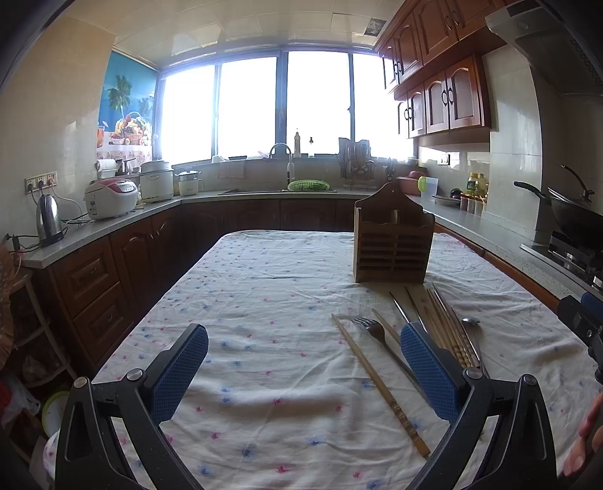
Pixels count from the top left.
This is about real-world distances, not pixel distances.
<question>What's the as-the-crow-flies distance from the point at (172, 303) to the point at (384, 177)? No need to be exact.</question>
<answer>190 cm</answer>
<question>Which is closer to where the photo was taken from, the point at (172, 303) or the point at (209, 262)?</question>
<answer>the point at (172, 303)</answer>
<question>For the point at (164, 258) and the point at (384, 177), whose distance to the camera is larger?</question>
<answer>the point at (384, 177)</answer>
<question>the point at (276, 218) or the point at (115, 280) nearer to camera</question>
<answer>the point at (115, 280)</answer>
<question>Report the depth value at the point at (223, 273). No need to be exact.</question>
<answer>48 cm</answer>
